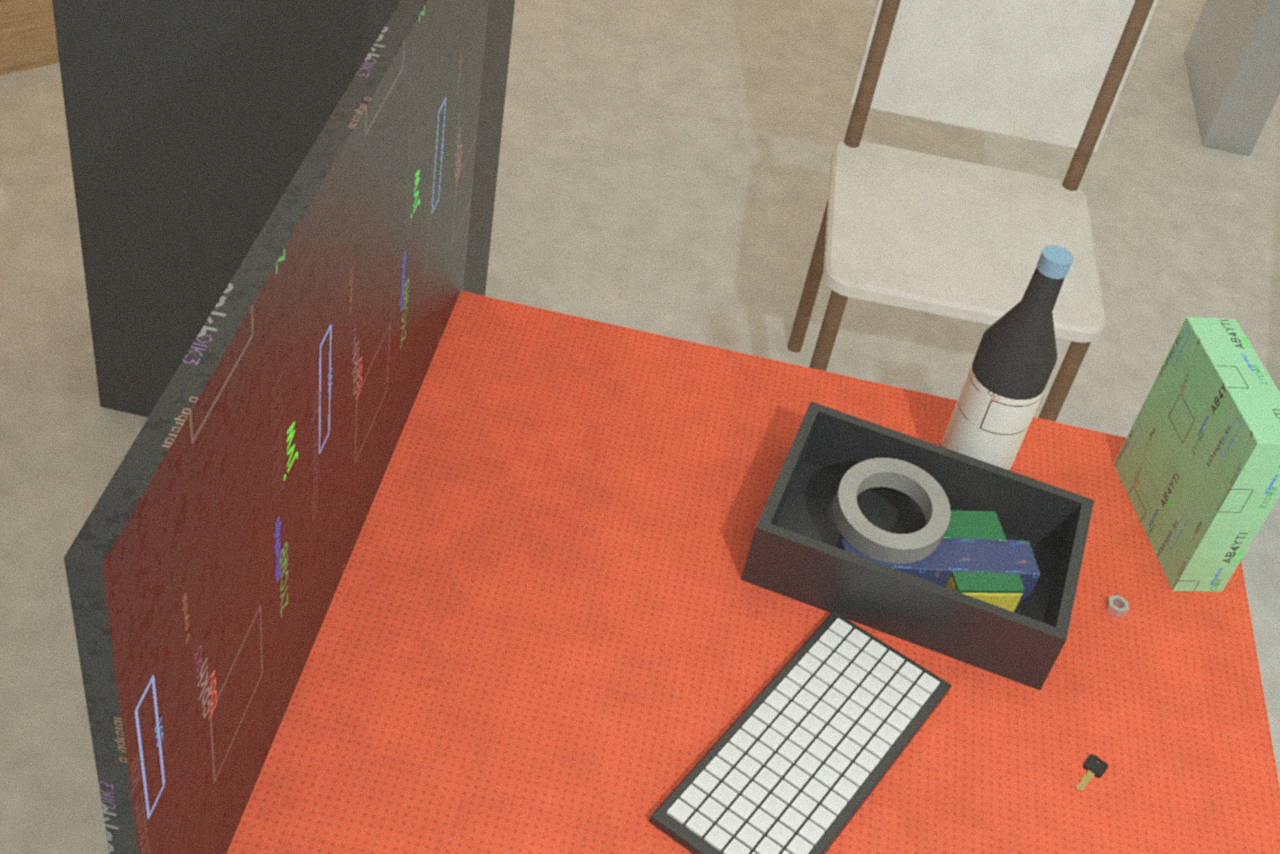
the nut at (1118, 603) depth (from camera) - 1.56 meters
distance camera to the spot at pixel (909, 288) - 2.38 meters
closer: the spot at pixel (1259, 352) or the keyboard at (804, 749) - The keyboard at (804, 749)
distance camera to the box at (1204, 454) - 1.54 meters
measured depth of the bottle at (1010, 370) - 1.52 meters
